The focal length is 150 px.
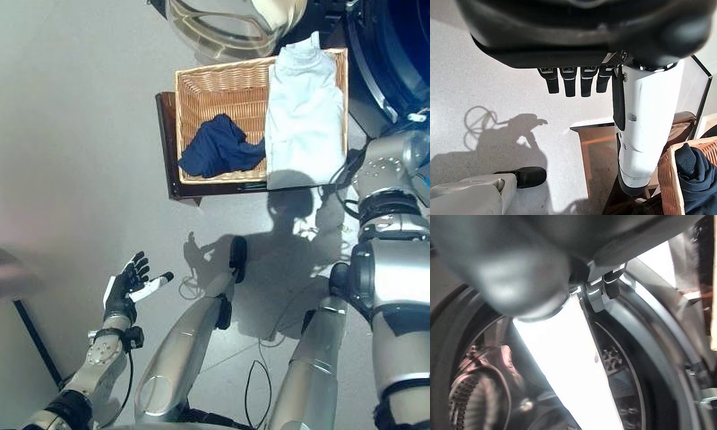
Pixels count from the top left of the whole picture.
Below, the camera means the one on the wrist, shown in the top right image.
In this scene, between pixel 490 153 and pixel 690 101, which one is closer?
pixel 490 153

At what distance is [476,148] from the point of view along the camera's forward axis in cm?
48.9

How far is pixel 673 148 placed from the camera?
30.3cm

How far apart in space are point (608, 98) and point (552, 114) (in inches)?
12.34

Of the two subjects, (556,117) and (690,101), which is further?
(690,101)

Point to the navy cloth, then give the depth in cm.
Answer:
(694, 175), 28.1 cm

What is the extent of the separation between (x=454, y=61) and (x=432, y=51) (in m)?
0.080

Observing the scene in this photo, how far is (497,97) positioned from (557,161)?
0.345m

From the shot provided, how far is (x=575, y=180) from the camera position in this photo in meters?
0.570

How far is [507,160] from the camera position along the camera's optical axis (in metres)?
0.512

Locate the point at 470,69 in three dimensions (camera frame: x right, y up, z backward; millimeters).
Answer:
(-415, 138, -564)

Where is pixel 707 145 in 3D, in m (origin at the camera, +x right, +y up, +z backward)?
(0.349, -0.108, -0.388)

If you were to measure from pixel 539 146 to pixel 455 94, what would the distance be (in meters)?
0.352

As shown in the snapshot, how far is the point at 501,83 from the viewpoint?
59.4 centimetres

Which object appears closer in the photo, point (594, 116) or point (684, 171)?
point (684, 171)

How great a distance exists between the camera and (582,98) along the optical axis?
0.721 metres

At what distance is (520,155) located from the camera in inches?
20.95

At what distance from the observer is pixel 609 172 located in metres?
0.624
